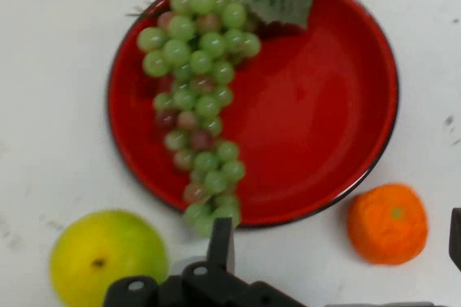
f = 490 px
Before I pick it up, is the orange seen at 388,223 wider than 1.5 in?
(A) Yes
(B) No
(A) Yes

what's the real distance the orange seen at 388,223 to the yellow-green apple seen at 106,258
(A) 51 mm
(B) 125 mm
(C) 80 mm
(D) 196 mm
(D) 196 mm

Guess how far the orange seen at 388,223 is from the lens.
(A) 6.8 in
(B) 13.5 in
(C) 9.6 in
(B) 13.5 in

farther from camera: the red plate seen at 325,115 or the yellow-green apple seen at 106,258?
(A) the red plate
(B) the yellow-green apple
(A) the red plate

